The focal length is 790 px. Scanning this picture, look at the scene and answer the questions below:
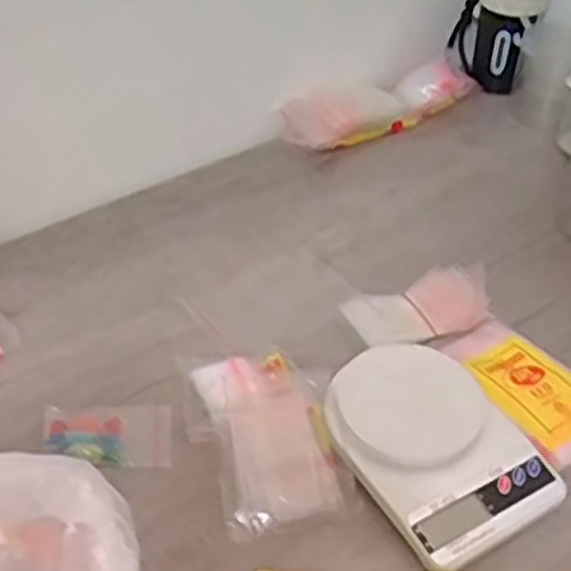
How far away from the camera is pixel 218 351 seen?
692mm

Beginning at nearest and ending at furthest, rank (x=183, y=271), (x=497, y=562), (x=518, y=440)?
(x=497, y=562), (x=518, y=440), (x=183, y=271)

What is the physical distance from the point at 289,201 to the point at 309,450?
0.359 metres

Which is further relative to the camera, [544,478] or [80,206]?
[80,206]

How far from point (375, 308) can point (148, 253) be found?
24.5cm

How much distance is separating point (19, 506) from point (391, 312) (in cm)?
41.6

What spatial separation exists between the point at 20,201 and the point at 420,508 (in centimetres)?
51.3

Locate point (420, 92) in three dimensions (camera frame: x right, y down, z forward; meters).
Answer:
(0.169, -0.241, 0.996)

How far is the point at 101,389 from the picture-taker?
2.165 feet

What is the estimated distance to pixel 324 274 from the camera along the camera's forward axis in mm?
769

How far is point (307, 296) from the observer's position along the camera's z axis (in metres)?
0.745

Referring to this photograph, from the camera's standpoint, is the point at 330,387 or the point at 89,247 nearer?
the point at 330,387

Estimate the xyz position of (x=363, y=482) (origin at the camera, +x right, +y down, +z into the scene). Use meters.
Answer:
(0.057, 0.145, 0.571)

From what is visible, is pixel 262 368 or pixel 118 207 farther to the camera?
pixel 118 207

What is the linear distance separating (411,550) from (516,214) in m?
0.438

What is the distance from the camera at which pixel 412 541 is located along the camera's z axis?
0.535 meters

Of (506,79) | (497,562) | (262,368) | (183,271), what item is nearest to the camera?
(497,562)

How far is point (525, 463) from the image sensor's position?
0.581m

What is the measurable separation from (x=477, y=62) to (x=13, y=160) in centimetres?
62.2

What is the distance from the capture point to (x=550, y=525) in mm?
553

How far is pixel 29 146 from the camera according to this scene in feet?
2.634

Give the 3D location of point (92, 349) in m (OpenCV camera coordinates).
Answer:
(-0.169, 0.056, 0.696)

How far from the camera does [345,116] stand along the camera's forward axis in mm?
949
